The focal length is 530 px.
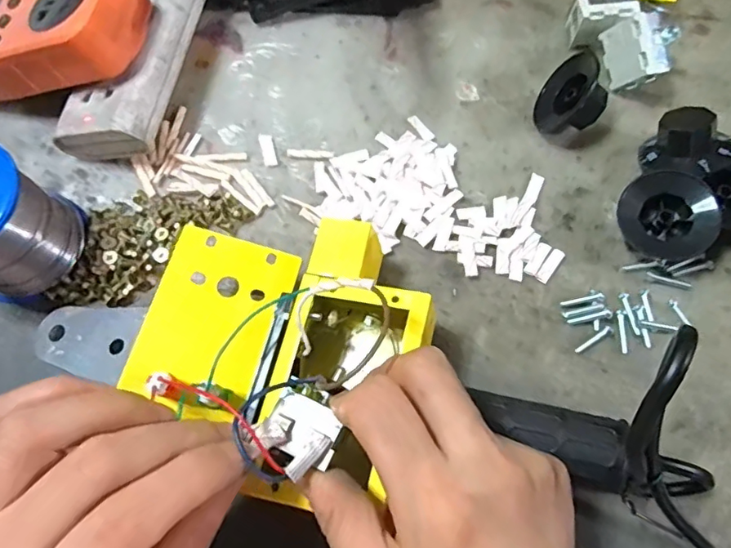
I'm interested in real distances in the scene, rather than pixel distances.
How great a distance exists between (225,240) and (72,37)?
130 mm

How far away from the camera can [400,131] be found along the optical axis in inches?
12.65

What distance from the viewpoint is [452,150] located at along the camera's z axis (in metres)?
0.313

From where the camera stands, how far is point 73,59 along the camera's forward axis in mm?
286

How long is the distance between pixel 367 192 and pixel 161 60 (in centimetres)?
14.1

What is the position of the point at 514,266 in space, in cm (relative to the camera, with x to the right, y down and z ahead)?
(8.2, -0.4, 28.5)

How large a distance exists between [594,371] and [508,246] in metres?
0.079

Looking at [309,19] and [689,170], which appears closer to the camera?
[689,170]

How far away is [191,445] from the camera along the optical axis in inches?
7.20

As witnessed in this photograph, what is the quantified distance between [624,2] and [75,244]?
1.146ft

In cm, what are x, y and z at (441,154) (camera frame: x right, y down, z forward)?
(4.5, -7.1, 30.7)

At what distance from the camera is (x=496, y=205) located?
29.8 centimetres

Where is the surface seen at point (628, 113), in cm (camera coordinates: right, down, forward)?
(16.3, -9.9, 31.4)

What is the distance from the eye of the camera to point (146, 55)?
306 millimetres

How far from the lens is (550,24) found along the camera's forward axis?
0.339m

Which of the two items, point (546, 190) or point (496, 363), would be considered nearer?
point (496, 363)

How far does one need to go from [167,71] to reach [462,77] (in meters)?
0.178

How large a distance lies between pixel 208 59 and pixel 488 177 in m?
0.201

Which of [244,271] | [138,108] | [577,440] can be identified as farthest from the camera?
[138,108]

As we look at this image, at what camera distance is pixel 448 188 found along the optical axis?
0.302 metres

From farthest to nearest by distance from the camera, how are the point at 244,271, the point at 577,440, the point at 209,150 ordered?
the point at 209,150
the point at 244,271
the point at 577,440

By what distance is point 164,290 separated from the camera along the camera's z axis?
10.00 inches

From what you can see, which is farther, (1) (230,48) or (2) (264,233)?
(1) (230,48)
